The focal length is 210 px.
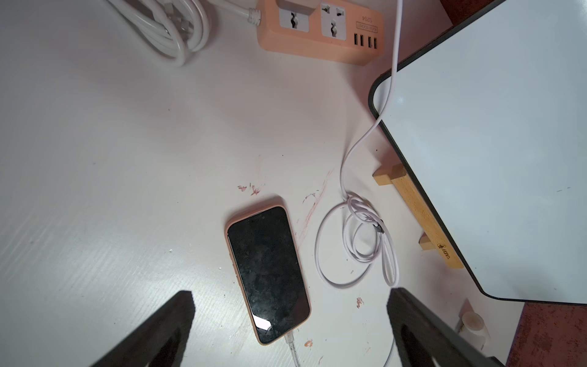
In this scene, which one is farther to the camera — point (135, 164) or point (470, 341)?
point (470, 341)

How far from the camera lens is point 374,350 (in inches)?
13.00

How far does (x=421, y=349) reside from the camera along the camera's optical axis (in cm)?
7.7

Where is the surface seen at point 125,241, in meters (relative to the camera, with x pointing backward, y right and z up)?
(-0.191, -0.154, -0.052)

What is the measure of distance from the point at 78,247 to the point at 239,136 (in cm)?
17.0

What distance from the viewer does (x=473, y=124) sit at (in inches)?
8.02

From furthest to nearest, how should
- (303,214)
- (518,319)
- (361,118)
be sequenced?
(518,319), (361,118), (303,214)

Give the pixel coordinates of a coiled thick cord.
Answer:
[171,31]

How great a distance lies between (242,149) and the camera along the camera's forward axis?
230 mm

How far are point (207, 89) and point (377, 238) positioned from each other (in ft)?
0.98

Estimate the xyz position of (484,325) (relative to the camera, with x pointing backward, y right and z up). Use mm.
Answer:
(-403, 379, -264)

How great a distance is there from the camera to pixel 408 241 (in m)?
0.35

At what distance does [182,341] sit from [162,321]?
2.0 cm

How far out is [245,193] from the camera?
0.23 meters

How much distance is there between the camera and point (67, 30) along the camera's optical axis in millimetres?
168

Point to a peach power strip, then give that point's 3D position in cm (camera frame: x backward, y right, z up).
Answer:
(318, 34), at (-22.6, 2.9, 15.1)

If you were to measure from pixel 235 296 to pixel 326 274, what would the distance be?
12.2 centimetres

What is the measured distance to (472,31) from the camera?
16.3cm

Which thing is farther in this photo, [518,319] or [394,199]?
[518,319]
